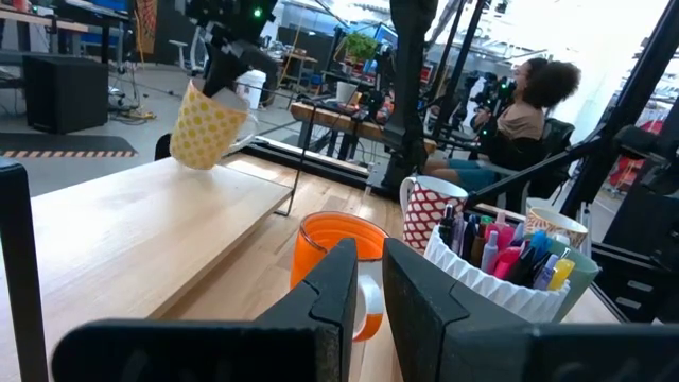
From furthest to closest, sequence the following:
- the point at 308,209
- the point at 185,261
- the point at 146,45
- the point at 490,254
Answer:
the point at 146,45, the point at 308,209, the point at 185,261, the point at 490,254

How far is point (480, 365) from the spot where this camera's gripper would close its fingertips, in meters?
0.062

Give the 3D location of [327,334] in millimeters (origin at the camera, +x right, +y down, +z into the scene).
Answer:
(-2, 19, 46)

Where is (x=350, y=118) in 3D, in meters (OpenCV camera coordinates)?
(0.045, -0.392, 1.779)

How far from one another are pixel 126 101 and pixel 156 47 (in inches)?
37.29

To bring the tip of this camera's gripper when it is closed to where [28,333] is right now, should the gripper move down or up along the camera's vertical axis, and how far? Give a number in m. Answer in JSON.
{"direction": "down", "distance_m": 0.041}

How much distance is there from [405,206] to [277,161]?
1.117ft

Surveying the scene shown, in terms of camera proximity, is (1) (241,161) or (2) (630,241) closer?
(1) (241,161)

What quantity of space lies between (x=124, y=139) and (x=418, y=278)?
3.477 meters

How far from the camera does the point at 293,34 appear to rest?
14.031 feet

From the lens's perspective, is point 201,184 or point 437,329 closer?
point 437,329

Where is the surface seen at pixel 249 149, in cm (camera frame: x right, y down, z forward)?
(-21.5, -10.5, 80.4)

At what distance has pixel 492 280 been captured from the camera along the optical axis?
25.9 cm

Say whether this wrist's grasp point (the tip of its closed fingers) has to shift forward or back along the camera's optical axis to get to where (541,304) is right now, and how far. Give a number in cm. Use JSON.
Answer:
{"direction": "forward", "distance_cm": 14.9}

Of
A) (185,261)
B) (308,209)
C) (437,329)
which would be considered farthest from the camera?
(308,209)

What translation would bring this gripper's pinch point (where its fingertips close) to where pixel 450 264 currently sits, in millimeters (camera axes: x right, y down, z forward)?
(79, 39, 172)

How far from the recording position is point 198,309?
0.323m

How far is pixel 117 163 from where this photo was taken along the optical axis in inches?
96.99

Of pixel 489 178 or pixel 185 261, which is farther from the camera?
pixel 489 178

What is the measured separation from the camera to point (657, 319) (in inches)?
26.54

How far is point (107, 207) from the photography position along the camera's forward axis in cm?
36.0

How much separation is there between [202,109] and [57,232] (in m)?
0.218

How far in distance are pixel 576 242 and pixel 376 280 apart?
15.22 inches

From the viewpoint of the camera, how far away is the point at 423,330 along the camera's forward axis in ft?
0.228

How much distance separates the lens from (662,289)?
2.175 ft

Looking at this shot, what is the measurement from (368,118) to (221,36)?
1.423 metres

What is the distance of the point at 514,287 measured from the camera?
255 millimetres
